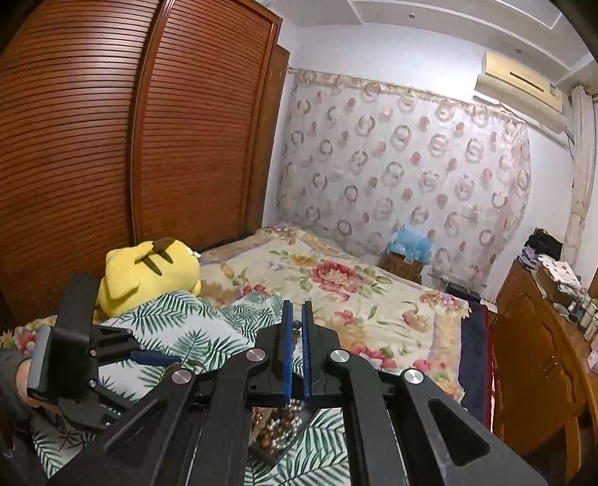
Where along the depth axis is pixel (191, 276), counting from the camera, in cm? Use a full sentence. In this image, the depth of pixel (191, 276) is roughly 77 centimetres.
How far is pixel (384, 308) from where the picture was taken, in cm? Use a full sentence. Pixel (384, 308) is at a depth of 103 centimetres.
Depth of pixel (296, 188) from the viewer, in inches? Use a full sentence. The depth of pixel (296, 188) is 90 inches.
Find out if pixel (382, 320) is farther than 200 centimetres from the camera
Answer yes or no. No
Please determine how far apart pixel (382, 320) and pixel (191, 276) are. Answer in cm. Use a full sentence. Measured in 3D, the distance from pixel (382, 320) to pixel (191, 276) is 79 centimetres.
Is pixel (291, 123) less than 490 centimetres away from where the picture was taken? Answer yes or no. Yes
